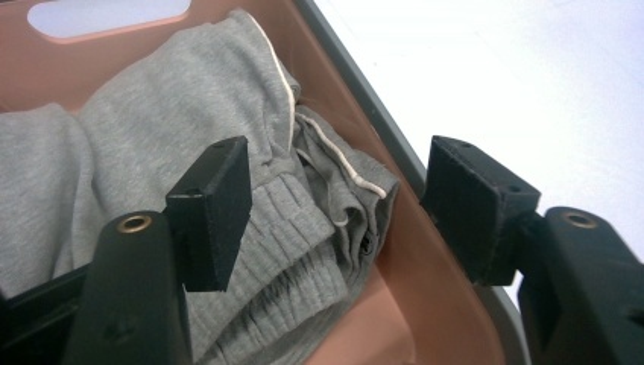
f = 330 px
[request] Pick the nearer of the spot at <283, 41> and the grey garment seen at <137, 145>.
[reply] The grey garment seen at <137, 145>
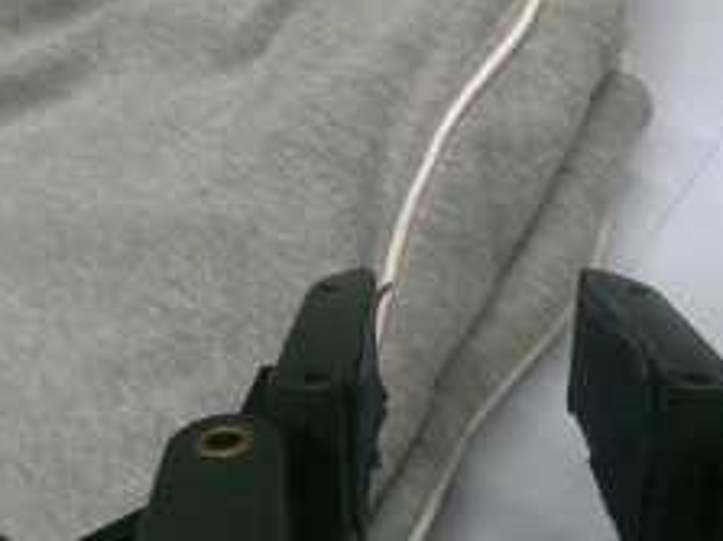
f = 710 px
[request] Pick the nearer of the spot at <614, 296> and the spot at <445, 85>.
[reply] The spot at <614, 296>
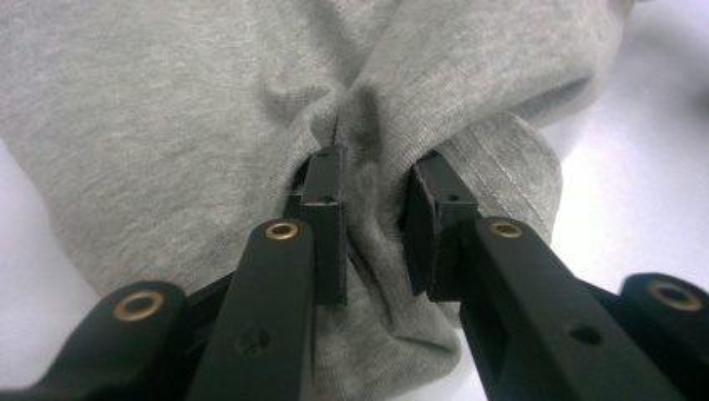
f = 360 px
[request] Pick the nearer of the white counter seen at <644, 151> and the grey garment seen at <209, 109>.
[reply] The grey garment
